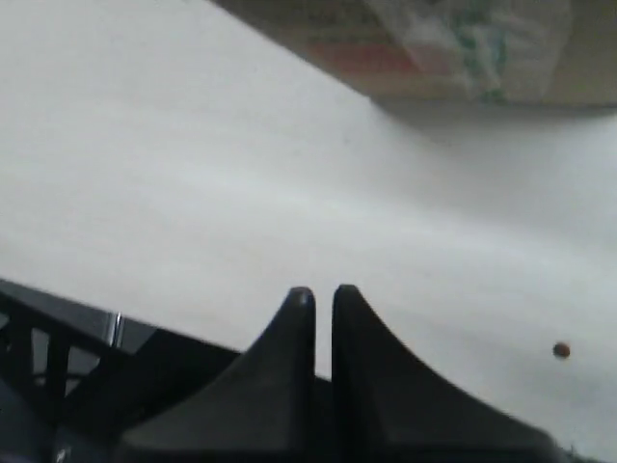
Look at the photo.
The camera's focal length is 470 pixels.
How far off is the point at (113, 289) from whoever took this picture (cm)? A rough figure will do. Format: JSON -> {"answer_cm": 34}
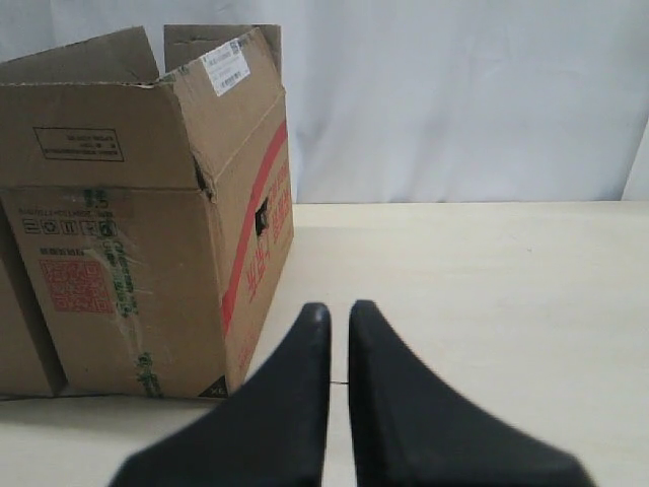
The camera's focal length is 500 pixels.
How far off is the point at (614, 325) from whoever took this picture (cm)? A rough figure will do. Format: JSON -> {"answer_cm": 43}
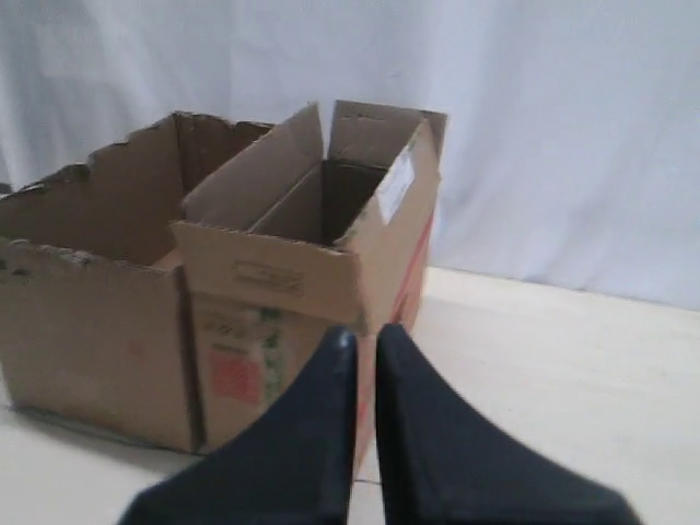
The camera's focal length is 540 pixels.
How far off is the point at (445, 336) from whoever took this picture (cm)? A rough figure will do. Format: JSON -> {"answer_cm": 61}
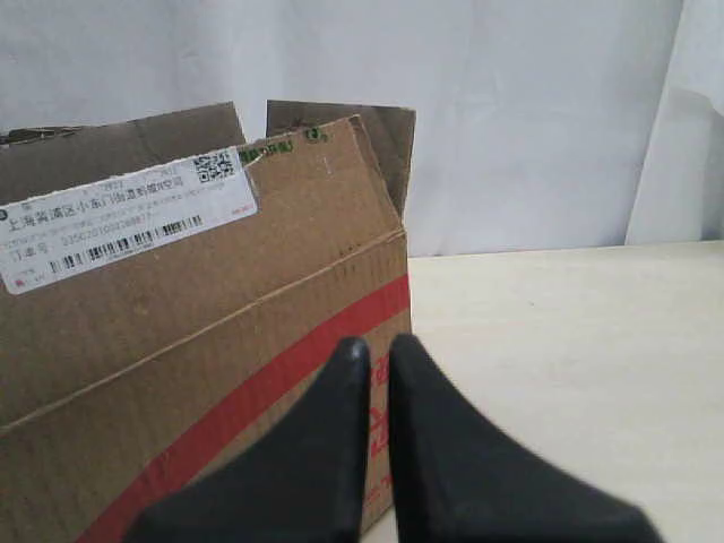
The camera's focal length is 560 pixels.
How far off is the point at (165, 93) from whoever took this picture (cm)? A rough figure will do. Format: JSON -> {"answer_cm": 59}
